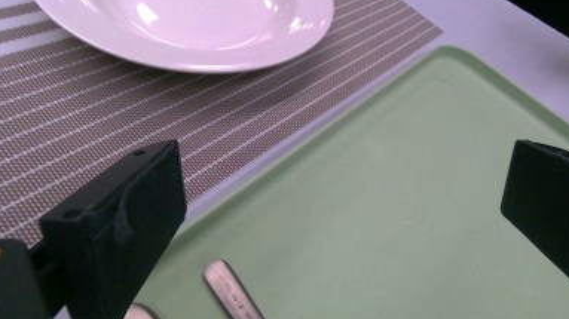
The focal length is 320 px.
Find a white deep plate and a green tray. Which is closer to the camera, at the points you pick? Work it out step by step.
White deep plate: pixel (192, 20), depth ≈ 25.4 cm
Green tray: pixel (364, 236), depth ≈ 19.1 cm
Compare the depths: 19.1 < 25.4
Closer: green tray
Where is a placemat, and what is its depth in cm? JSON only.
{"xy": [86, 104], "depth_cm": 19.5}
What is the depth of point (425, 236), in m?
0.202
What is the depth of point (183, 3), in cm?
26.3
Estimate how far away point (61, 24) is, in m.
0.180
